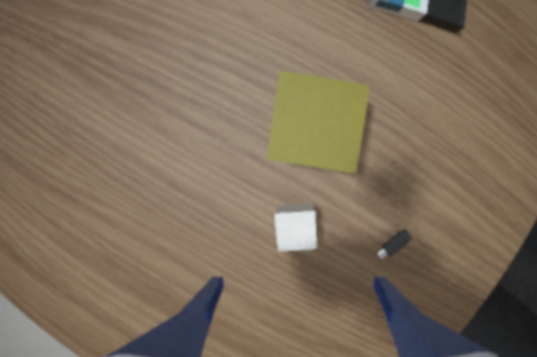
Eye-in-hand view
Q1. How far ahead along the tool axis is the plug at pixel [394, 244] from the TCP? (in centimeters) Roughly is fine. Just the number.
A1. 12

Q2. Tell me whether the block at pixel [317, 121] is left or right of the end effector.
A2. right

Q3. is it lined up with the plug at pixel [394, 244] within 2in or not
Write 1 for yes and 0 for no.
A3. 0

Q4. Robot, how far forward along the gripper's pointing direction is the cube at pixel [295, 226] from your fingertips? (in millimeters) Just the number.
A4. 95

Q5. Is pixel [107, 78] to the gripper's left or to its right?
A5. left

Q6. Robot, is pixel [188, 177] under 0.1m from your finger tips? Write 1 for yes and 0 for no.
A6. 0

